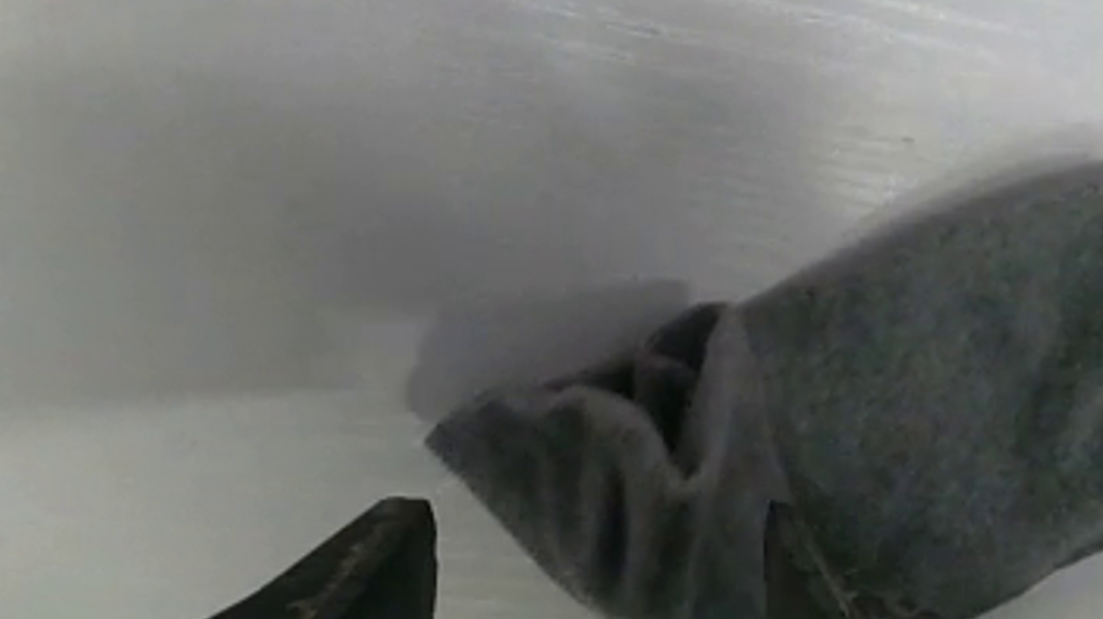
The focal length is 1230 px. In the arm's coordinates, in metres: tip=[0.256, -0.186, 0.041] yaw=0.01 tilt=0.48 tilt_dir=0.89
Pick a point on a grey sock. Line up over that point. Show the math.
Grey sock: at (1019, 375)
Going straight down, the gripper lands at: (556, 441)
Gap right in the image ~ 0.078 m
Gap up in the image ~ -0.008 m, ignoring height (the point only appears above the landing spot because of the viewpoint)
Image right, in the arm's axes = (cos(yaw), sin(yaw)) = (cos(0.01), sin(0.01)) = (1.000, 0.010)
Image up, in the arm's axes = (-sin(yaw), cos(yaw)) = (-0.010, 1.000)
Move = gap right * image right + gap up * image up = 0.078 * (1.000, 0.010) + (-0.008) * (-0.010, 1.000) = (0.078, -0.007) m
Goal = tip + move = (0.256, -0.186) + (0.078, -0.007) = (0.334, -0.193) m
Distance to move = sqrt(0.078**2 + (-0.007)**2) = 0.078 m
Already lined up (within 0.02 m)? 0.078 >= 0.02, so no
